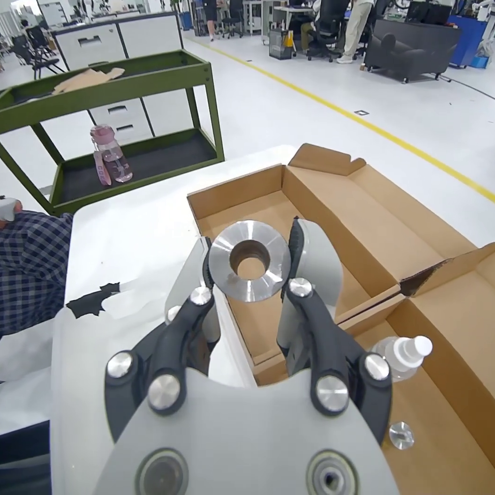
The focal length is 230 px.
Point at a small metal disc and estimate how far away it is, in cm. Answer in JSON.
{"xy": [402, 436], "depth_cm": 20.1}
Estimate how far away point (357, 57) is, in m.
3.870
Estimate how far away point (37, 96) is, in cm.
75.6
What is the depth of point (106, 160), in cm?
87.1
